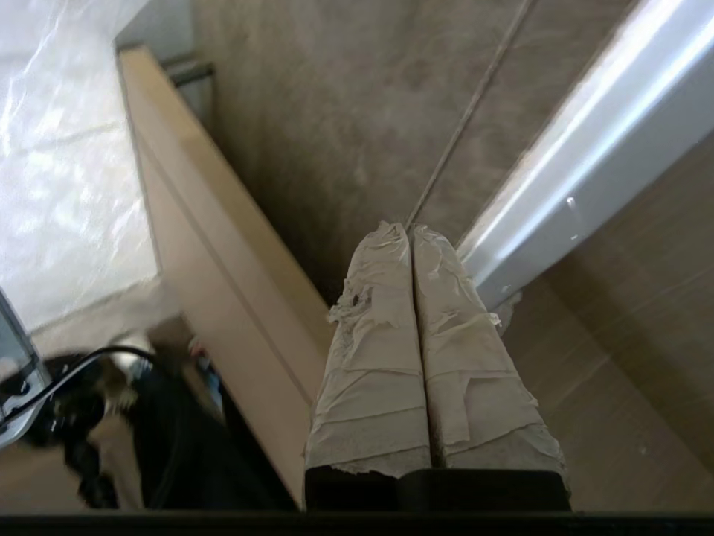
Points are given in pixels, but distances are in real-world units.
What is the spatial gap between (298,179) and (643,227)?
1.02 metres

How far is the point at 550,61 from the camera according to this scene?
314 mm

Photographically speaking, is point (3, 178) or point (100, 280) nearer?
point (3, 178)

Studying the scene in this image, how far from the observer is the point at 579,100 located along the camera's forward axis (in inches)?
12.49

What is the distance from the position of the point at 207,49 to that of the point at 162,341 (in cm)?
109.3

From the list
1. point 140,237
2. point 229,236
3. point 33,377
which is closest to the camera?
point 33,377

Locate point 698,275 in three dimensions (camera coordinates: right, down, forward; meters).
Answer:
(0.883, 0.020, 1.213)

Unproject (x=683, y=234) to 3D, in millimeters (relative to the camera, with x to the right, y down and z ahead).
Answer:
(829, -86, 1193)

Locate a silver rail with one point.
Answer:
(595, 127)

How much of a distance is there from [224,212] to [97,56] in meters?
0.34

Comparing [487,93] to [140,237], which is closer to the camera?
[487,93]

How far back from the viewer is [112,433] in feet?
4.76

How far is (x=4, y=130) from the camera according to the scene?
739 millimetres

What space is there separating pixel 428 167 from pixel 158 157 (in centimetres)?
53.4

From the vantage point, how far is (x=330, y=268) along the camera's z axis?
0.76 metres

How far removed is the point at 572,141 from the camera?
356 millimetres

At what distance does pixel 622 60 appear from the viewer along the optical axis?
0.947 feet

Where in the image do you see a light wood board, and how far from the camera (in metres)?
[209, 246], 0.784 metres

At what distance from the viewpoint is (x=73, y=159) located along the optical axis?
853 mm
